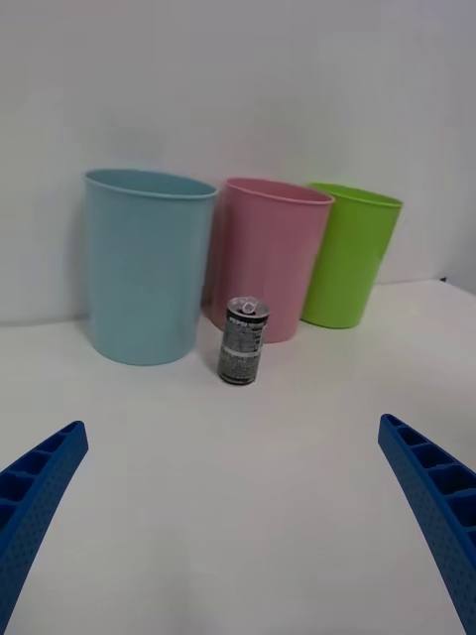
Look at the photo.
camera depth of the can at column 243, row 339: 468 millimetres.
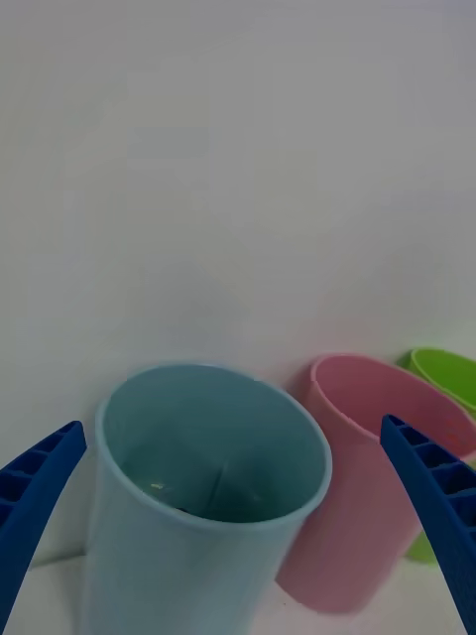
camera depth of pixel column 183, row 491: 388 millimetres.
